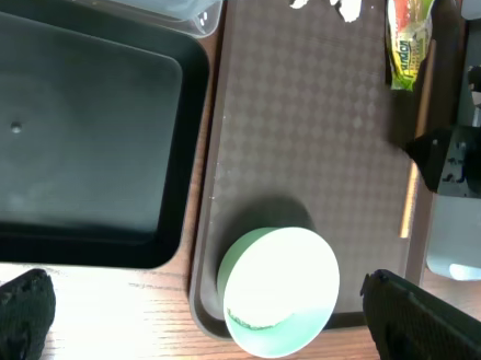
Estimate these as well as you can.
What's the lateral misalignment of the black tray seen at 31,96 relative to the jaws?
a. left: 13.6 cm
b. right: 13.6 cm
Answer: a. left: 13.6 cm
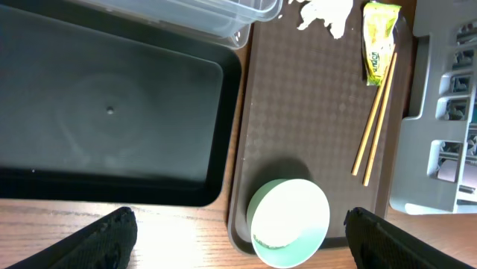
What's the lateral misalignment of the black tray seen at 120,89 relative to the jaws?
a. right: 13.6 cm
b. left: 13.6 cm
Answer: b. left: 13.6 cm
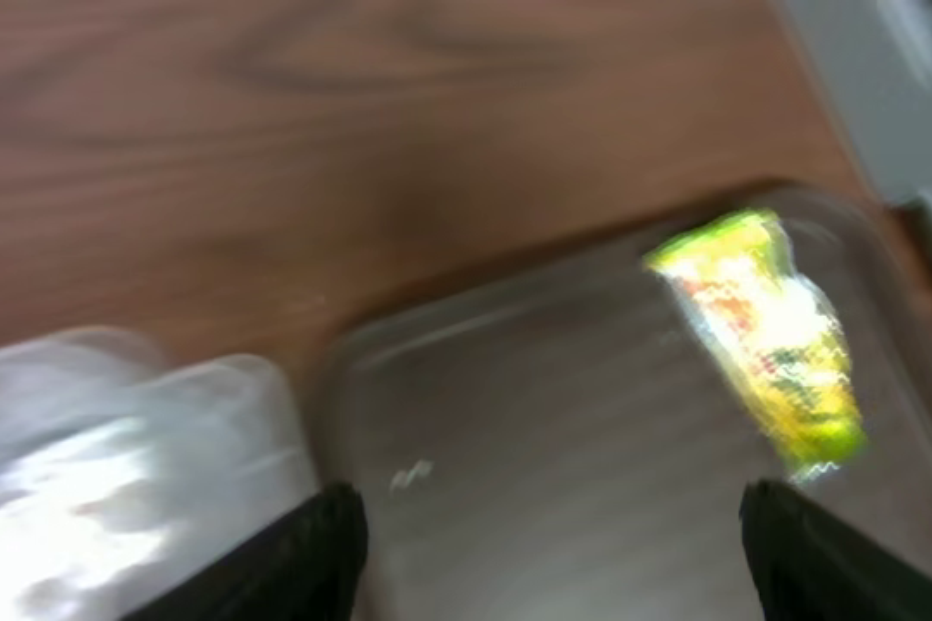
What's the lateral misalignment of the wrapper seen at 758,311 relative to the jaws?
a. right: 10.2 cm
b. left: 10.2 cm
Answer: a. right: 10.2 cm
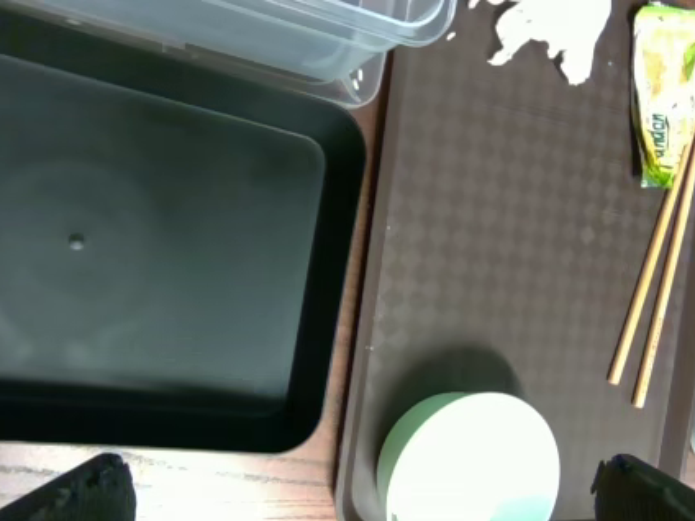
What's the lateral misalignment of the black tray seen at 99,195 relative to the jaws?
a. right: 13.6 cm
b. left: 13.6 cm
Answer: b. left: 13.6 cm
